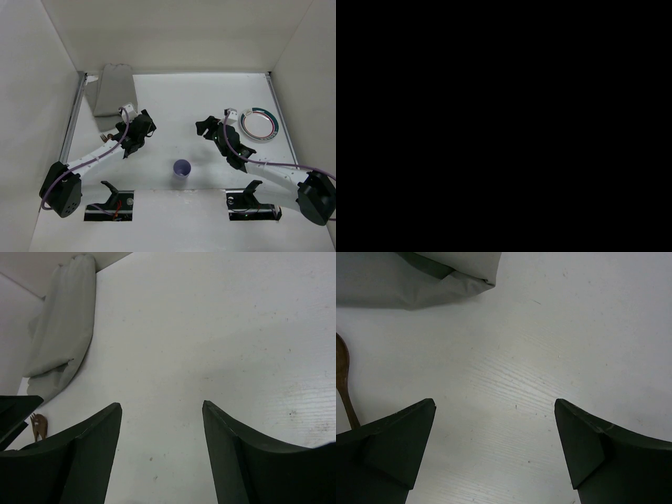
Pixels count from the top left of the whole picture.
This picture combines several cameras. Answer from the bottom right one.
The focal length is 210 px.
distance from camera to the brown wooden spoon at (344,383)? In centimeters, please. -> It's 21.2 cm away.
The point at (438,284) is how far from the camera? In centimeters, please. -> 23.0 cm.
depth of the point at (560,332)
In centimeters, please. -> It's 29.2 cm away.
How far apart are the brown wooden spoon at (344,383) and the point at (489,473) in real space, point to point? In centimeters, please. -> I'd say 18.9 cm.
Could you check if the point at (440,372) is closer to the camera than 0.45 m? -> Yes
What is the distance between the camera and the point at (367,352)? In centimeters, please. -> The depth is 22.4 cm.
